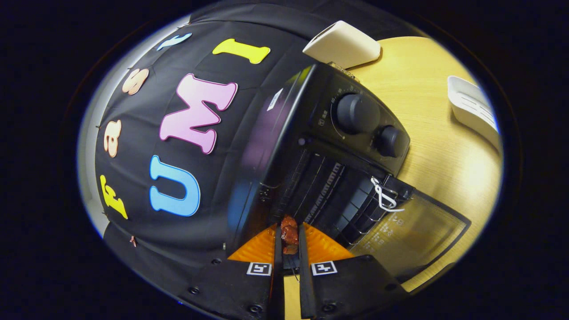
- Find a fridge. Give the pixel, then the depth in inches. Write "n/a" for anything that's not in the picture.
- n/a
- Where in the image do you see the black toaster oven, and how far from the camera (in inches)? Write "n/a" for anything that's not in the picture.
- (355, 133), 4.0in
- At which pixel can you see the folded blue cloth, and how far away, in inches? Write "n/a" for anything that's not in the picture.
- n/a
